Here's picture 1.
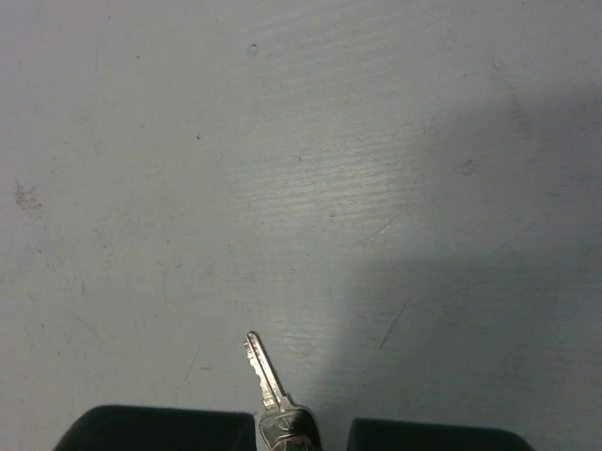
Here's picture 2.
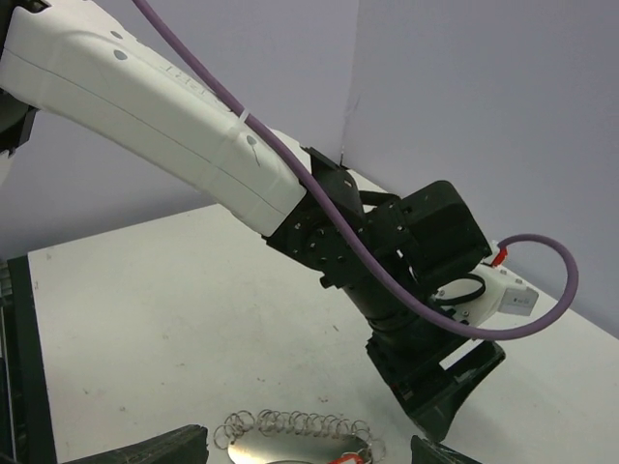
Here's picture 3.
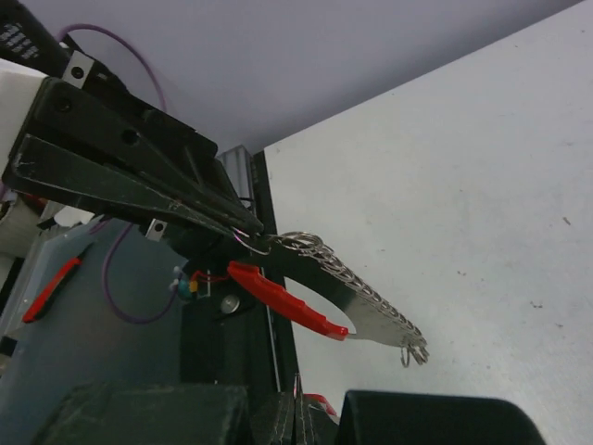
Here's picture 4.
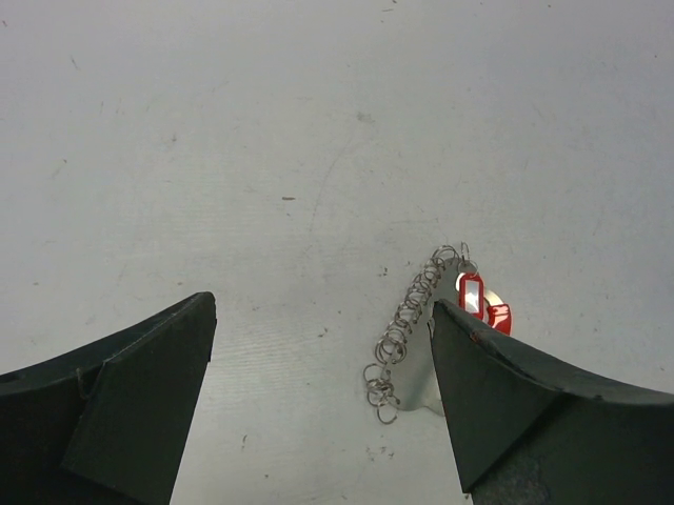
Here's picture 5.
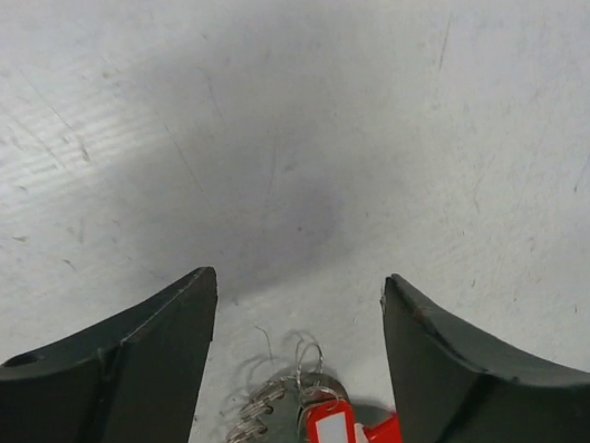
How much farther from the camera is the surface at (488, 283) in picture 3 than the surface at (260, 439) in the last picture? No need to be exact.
184 mm
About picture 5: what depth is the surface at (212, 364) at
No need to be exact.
188 mm
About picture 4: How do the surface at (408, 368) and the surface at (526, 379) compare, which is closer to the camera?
the surface at (526, 379)
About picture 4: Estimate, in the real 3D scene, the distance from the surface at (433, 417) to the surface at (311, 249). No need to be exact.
175 mm
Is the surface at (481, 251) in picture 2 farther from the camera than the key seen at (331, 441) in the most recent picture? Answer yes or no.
yes
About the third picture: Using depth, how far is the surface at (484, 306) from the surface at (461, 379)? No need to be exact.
78 mm
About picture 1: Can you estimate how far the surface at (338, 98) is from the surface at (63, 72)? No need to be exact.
115 mm
